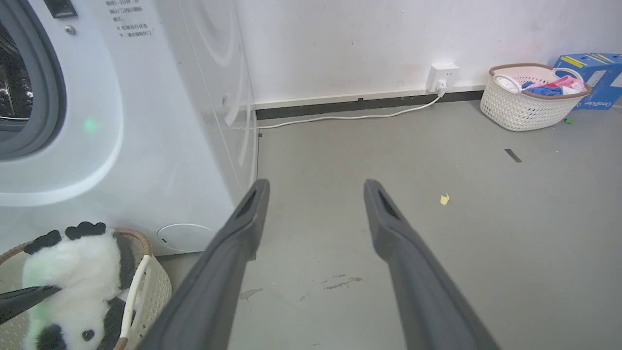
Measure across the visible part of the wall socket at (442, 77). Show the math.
Actual size ≈ 10.7 cm
Edge pixels: (427, 77), (457, 77)
Size in the image = 457 - 427 = 30 px
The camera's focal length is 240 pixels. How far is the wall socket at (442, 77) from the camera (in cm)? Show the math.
Distance from the camera = focal length × actual size / size in the image = 240 × 10.7 / 30 = 85.6 cm
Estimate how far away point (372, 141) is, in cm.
80.6
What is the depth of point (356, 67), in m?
0.817
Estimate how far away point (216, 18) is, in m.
0.409
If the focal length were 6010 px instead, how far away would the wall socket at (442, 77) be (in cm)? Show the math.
Distance from the camera = focal length × actual size / size in the image = 6010 × 10.7 / 30 = 2143.6 cm
